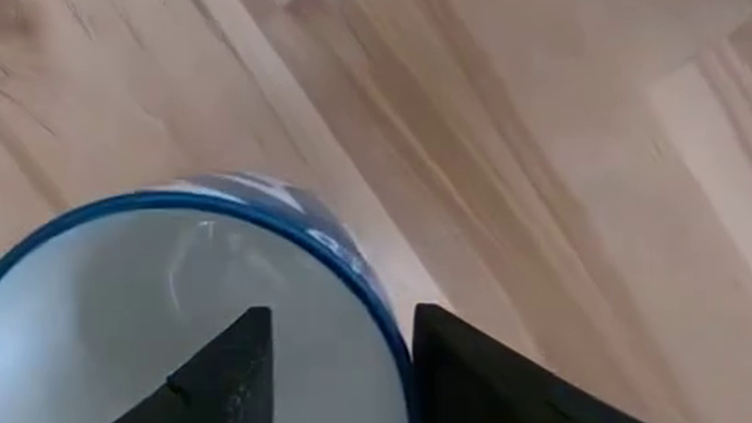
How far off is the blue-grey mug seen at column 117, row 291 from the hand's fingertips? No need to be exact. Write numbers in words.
four centimetres
